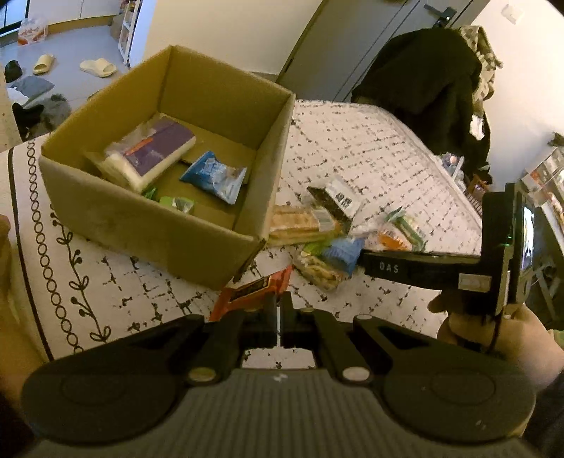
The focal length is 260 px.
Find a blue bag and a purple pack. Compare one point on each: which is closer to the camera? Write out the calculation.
Blue bag: at (215, 176), depth: about 24.1 cm
Purple pack: at (152, 155), depth: about 19.1 cm
Comparison: 19.1 < 24.1
Closer: purple pack
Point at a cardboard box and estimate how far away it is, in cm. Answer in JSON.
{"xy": [155, 226], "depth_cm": 14.2}
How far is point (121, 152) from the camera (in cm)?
16.9
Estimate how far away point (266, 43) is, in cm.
121.7
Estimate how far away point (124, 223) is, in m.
0.145
